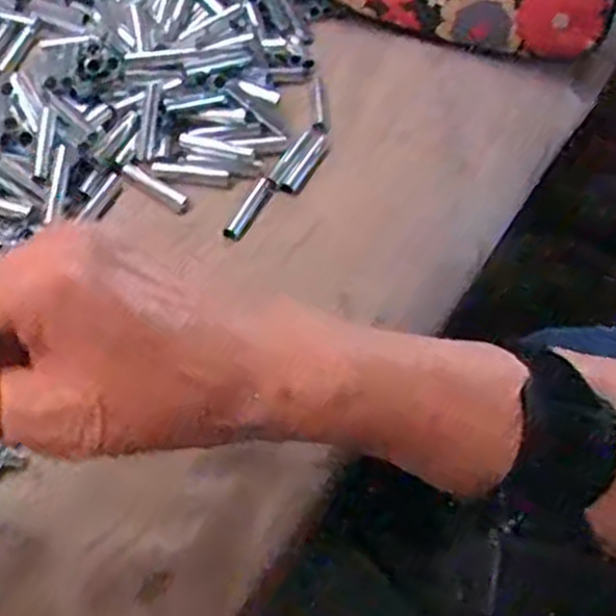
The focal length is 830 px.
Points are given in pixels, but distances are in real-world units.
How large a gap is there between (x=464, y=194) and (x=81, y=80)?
0.775 feet

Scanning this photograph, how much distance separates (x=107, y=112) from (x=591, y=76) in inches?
12.23

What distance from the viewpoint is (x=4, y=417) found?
25.3 cm

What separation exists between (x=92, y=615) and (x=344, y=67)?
1.170 feet

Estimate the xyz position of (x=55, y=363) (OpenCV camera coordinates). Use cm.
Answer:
(-8.0, 1.8, 25.8)

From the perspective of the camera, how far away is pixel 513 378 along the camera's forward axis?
0.314 meters

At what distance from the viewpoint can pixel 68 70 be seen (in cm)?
47.1

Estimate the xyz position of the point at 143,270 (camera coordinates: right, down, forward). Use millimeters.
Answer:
(-57, -13, 280)

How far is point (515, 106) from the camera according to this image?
530 millimetres

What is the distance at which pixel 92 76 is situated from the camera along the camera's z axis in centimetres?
47.0

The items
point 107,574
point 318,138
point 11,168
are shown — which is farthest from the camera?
point 318,138

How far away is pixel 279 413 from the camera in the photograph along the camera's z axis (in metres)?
0.277

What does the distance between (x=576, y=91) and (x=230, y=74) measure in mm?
227

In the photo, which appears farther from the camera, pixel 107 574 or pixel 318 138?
pixel 318 138

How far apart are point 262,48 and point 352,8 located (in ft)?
0.245

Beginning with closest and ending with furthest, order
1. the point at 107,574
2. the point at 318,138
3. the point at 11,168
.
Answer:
the point at 107,574 → the point at 11,168 → the point at 318,138

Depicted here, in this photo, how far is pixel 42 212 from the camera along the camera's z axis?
44.0cm

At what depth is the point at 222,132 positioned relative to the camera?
1.588ft

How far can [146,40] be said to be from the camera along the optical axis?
487 mm

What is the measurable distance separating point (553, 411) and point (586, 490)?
0.032 metres

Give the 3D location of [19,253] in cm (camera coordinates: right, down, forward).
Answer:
(-9.1, -1.7, 25.3)

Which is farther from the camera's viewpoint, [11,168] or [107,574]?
[11,168]
